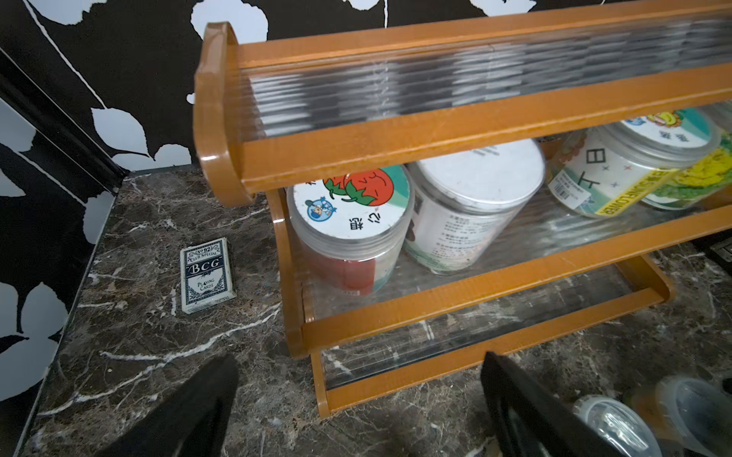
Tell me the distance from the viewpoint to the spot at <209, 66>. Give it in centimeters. The spot at <209, 66> is at a depth of 10.7 cm.
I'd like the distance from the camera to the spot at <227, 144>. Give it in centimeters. The distance between the lens and the spot at <227, 144> is 9.3 cm.
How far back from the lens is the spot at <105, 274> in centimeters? Measured from the camera, the spot at <105, 274> is 38.4 cm away.
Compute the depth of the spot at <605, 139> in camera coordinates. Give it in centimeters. Measured from the camera, the spot at <605, 139> is 21.7 cm away.
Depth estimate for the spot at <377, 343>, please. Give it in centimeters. From the lens, the spot at <377, 343> is about 34.0 cm away.
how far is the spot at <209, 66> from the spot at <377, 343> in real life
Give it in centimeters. Measured in 3D, the distance from the spot at <377, 343> to the spot at <209, 66> is 32.6 cm.
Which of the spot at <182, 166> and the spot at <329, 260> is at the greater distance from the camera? Depth comparison of the spot at <182, 166> and the spot at <329, 260>: the farther is the spot at <182, 166>.
